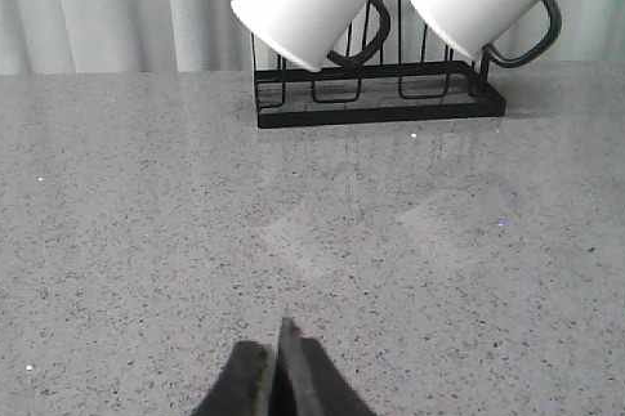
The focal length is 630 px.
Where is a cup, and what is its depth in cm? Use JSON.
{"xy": [299, 3], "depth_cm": 48.8}
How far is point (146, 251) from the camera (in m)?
0.401
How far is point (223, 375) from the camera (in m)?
0.103
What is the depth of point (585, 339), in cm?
31.8
